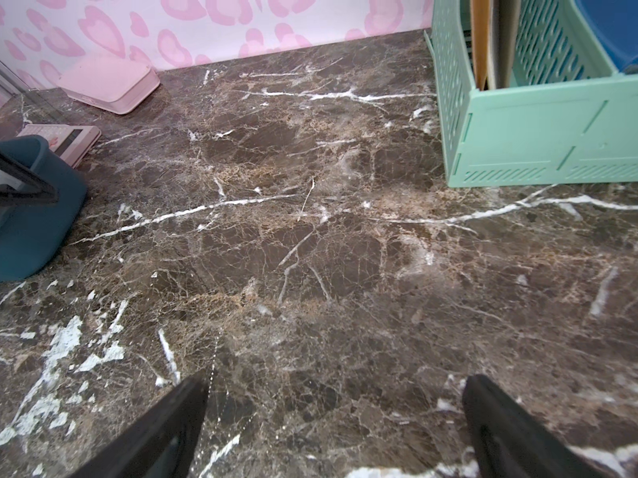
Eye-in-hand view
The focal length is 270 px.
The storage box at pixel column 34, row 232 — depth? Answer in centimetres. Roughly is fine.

Estimated at 30 centimetres.

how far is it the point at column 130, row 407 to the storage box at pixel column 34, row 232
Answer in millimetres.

About 213 millimetres apart.

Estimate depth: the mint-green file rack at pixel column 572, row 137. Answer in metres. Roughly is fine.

Roughly 0.19 metres from the viewpoint.

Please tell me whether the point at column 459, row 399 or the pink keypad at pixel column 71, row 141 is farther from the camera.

Looks like the pink keypad at pixel column 71, row 141.

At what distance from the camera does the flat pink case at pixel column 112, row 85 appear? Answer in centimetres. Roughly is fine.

Its depth is about 45 centimetres.

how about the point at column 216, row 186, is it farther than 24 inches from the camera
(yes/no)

No

